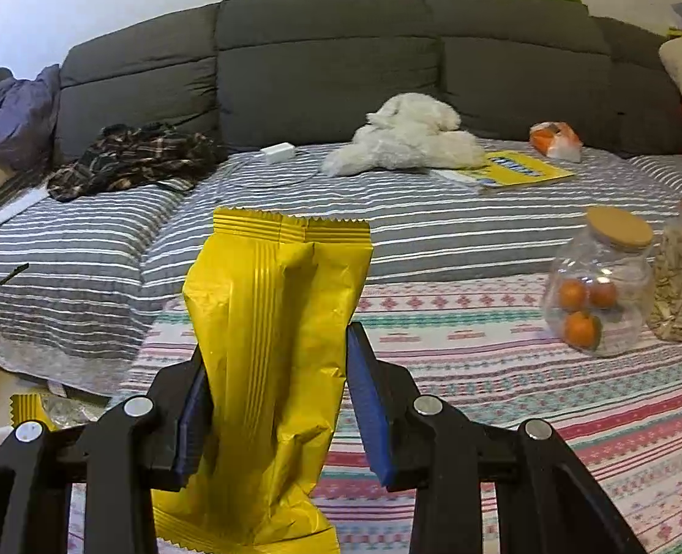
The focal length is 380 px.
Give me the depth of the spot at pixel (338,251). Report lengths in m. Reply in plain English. Its depth is about 0.111m.
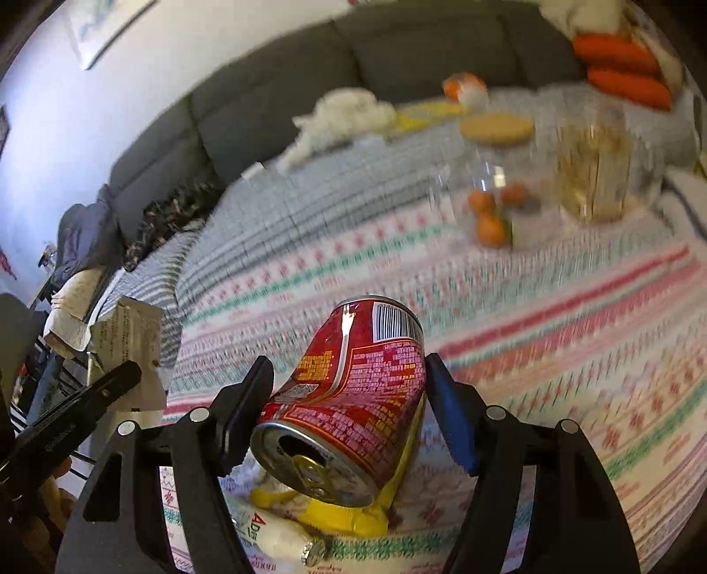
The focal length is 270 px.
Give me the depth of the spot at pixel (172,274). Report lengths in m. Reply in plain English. Its depth is about 0.515m.
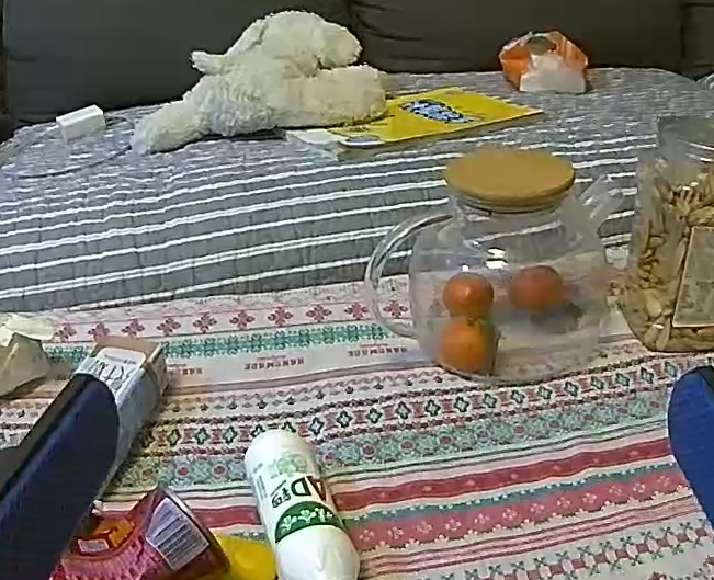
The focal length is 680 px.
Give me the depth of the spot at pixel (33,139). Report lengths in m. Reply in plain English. Its depth is about 0.841m.
